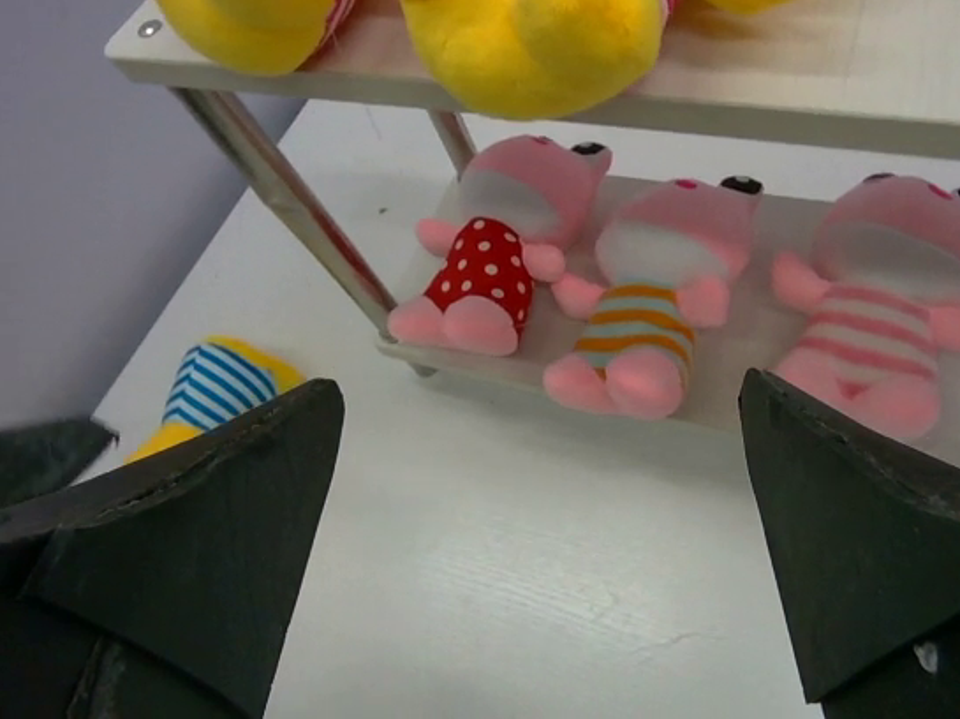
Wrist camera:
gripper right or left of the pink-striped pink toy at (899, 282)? left
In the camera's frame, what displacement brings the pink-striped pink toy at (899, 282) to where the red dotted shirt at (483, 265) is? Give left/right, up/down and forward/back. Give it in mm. 250 to the left, 14 up, 73 forward
